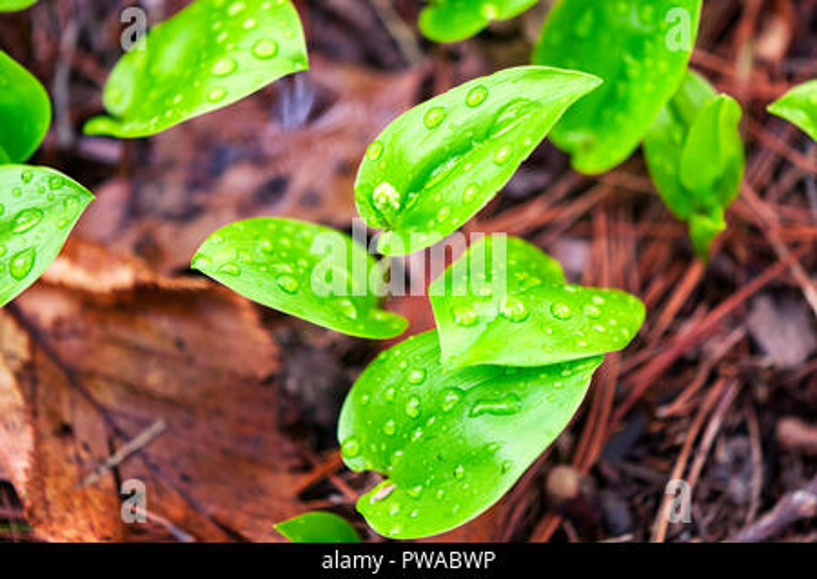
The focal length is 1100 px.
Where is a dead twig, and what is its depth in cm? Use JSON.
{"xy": [126, 452], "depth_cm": 20.4}
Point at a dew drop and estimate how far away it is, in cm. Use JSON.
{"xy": [498, 405], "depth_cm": 17.1}
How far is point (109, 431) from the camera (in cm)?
20.5
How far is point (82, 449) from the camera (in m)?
0.201
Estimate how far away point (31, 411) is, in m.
0.201
